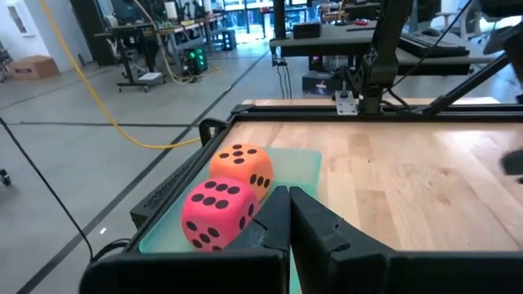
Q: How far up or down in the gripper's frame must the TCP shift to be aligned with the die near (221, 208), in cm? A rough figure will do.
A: Down: 12cm
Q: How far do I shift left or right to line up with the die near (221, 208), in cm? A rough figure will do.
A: Left: 6cm
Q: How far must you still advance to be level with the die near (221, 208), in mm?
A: 171mm
